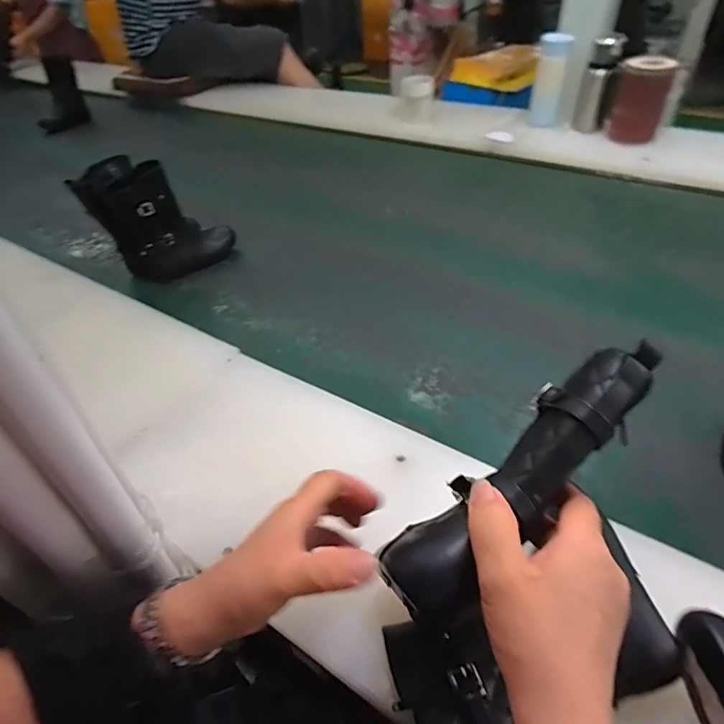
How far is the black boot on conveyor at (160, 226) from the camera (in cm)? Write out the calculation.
Edge pixels: (111, 156), (197, 271)
Actual size ≈ 26.3 cm
Apparent size = √((197 - 111)² + (271 - 156)²) = 144 px
Focal length ≈ 490 px
Depth = focal length × actual size / apparent size = 490 × 26.3 / 144 = 89.5 cm
